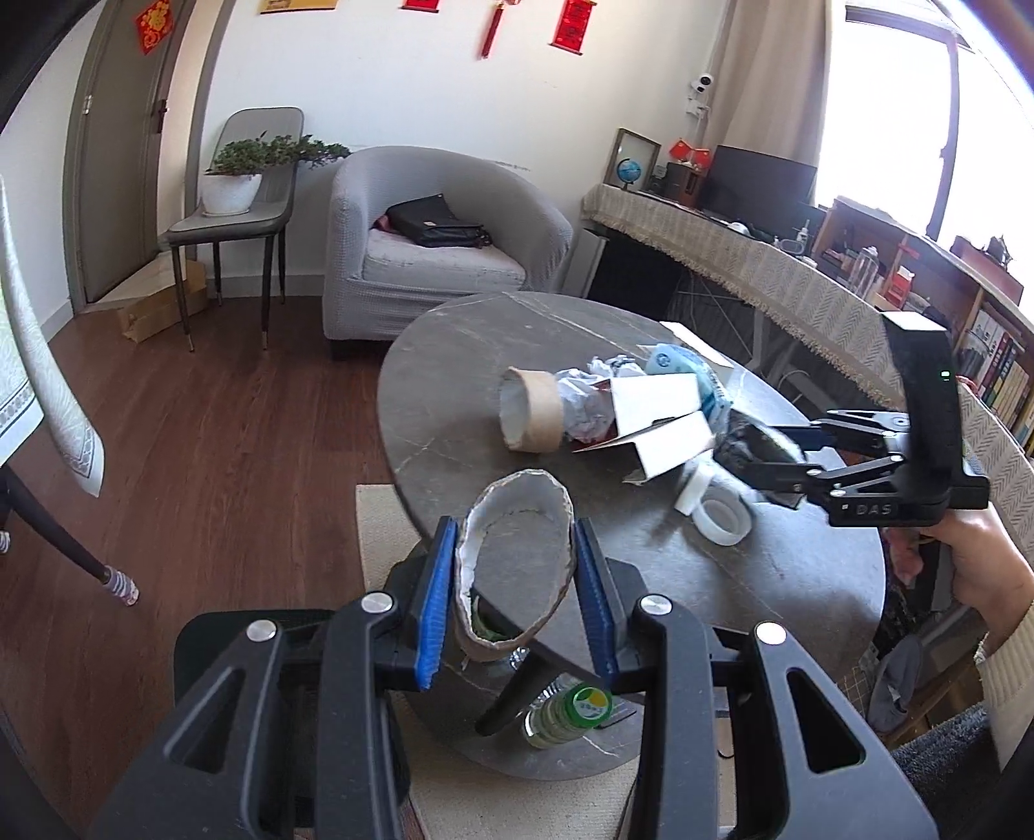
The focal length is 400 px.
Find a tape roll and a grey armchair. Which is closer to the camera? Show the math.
Tape roll: at (529, 395), depth ≈ 20.2 cm
Grey armchair: at (382, 281), depth ≈ 98.6 cm
Comparison: 20.2 < 98.6
Closer to the camera: tape roll
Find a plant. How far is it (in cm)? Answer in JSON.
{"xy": [256, 156], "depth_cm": 76.5}
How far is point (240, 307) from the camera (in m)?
1.304
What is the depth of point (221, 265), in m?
1.235
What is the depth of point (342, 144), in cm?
113.6
